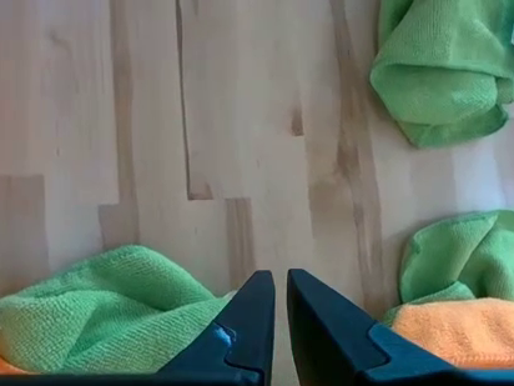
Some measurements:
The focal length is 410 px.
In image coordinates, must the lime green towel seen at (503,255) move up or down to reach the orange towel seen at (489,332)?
down
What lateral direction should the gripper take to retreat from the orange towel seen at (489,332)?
left
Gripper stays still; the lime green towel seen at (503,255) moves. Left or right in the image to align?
left
